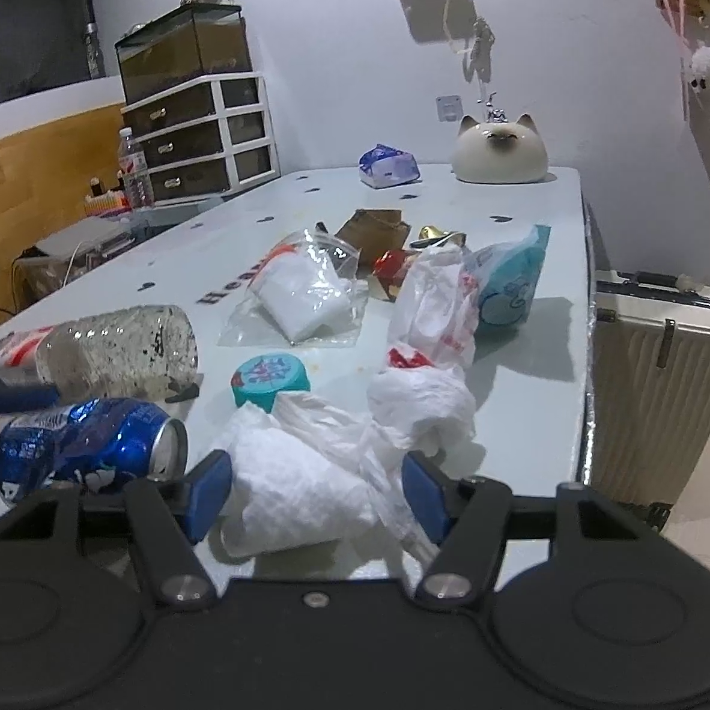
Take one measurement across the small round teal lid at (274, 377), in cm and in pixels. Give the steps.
Actual span ≈ 4.9 cm
Edge pixels: (235, 399), (301, 362)
Apparent span = √((301 - 235)² + (399 - 362)²) = 76 px
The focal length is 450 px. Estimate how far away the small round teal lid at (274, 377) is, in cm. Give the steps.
Depth = focal length × actual span / apparent span = 450 × 4.9 / 76 = 29.0 cm
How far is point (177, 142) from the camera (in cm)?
97.2
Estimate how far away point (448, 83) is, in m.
0.81
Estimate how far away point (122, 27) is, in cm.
108.7
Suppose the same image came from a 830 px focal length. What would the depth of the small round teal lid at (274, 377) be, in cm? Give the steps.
Depth = focal length × actual span / apparent span = 830 × 4.9 / 76 = 53.5 cm
